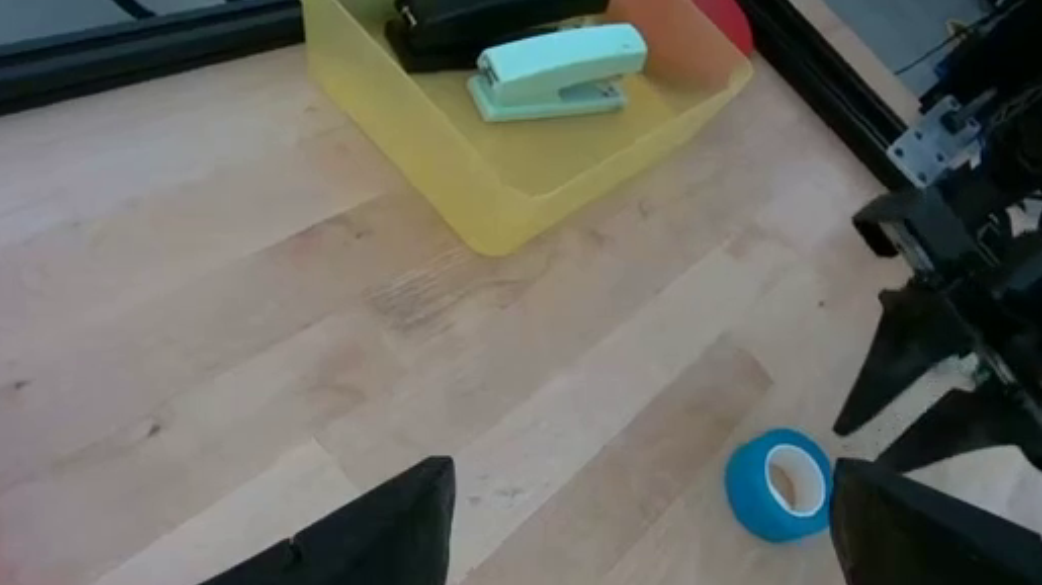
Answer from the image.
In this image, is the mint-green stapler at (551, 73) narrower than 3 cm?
no
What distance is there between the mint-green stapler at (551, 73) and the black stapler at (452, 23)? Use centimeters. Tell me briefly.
My estimate is 6.7 cm.
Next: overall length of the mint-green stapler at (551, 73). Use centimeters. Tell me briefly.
12.3 cm or so.
